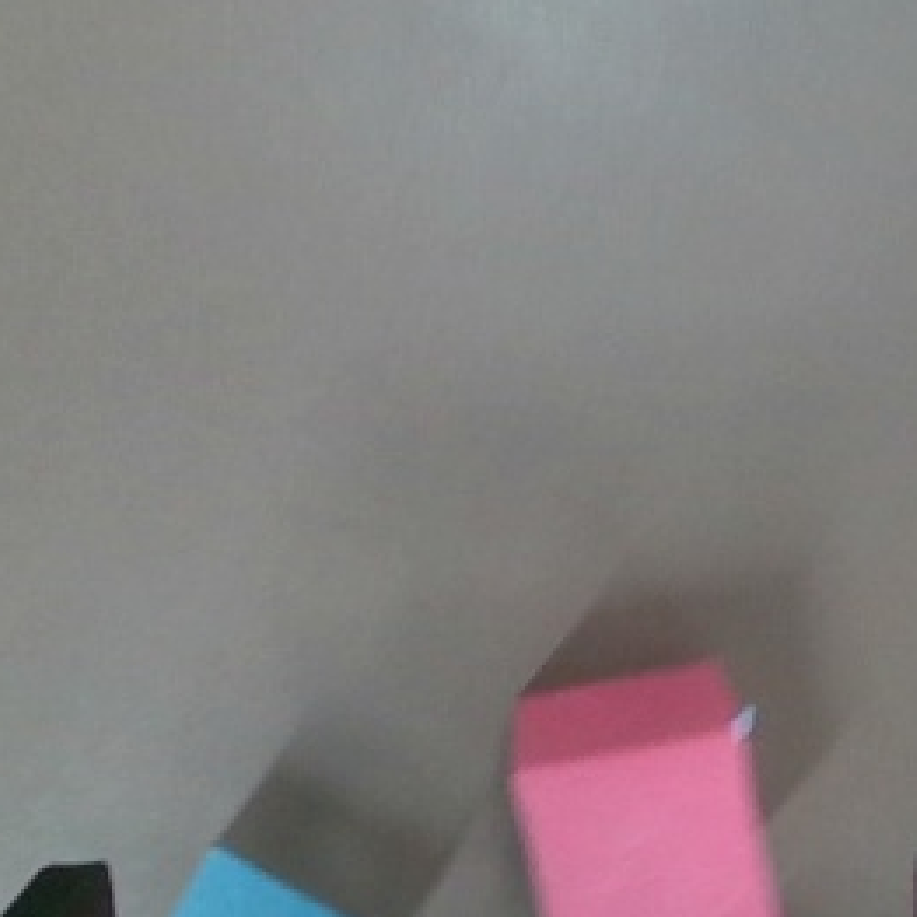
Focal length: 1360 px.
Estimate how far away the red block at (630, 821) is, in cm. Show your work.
Physical span: about 6.2 cm
Opposite edges: (522, 843), (759, 797)
Apparent span = sqrt((759 - 522)^2 + (843 - 797)^2) = 241 px
Distance from the camera = focal length * physical span / apparent span = 1360 * 6.2 / 241 = 35.0 cm
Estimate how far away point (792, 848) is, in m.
0.412
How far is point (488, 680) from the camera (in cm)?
40.2
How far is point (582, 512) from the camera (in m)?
0.397
